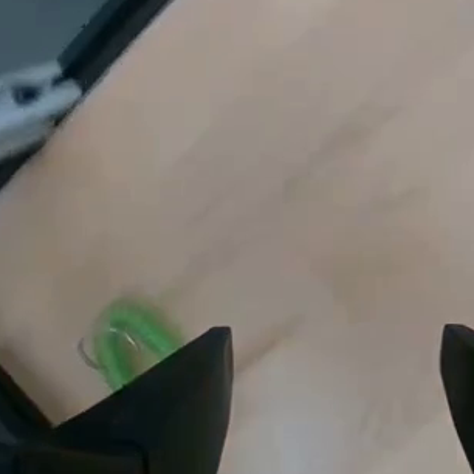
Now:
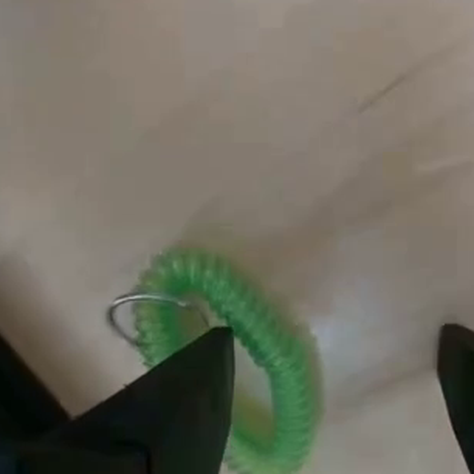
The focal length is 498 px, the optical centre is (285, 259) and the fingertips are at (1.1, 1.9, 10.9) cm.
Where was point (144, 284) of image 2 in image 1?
[98, 324]
